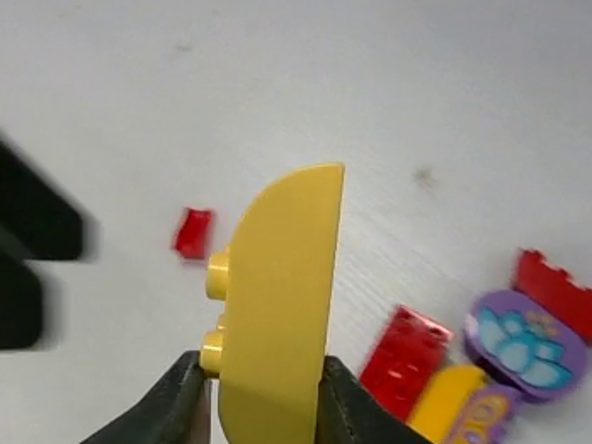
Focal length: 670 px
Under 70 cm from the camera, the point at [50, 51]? Yes.
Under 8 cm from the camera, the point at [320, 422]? No.
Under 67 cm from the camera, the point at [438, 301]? Yes.
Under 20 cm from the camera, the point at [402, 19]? No.
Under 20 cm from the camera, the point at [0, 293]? Yes.
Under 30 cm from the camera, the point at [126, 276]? No.
